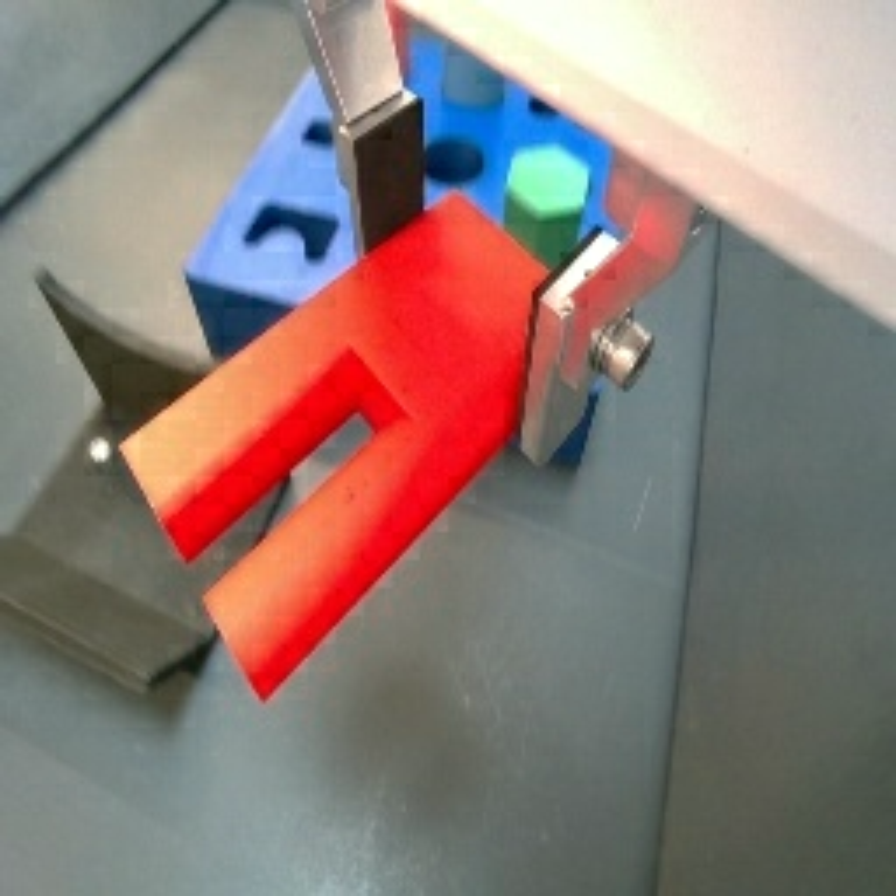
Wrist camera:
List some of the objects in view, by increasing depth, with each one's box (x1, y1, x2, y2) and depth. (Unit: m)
green hexagonal peg: [504, 144, 588, 266]; 0.250 m
black plastic bracket: [0, 270, 284, 693]; 0.266 m
blue block with holes: [186, 35, 612, 466]; 0.312 m
gray cylindrical peg: [441, 42, 504, 108]; 0.364 m

